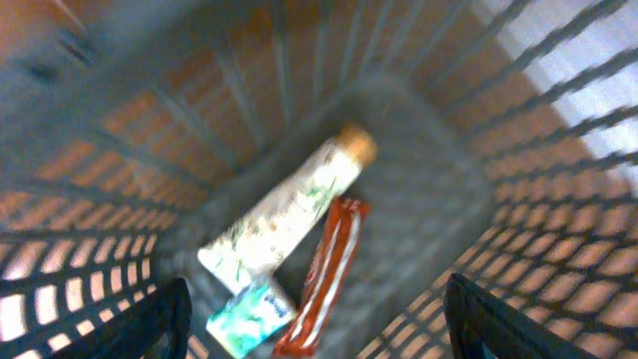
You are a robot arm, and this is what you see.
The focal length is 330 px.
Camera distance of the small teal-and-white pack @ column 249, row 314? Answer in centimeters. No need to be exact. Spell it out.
Thirty-two centimetres

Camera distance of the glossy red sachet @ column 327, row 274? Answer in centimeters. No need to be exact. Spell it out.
Thirty-four centimetres

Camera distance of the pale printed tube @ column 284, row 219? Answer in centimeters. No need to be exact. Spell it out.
Thirty-four centimetres

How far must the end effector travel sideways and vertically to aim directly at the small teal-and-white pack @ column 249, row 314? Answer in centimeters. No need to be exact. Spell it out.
Left seven centimetres, down eighteen centimetres

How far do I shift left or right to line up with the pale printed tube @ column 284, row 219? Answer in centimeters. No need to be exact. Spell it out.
Left four centimetres

